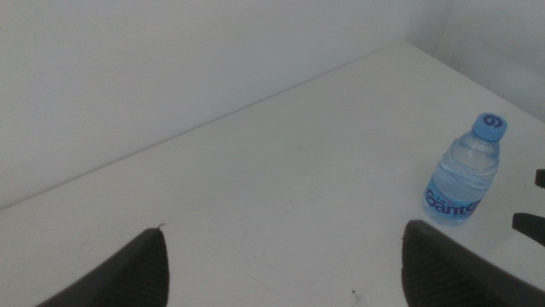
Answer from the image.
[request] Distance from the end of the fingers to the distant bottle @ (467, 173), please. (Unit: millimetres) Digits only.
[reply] 384
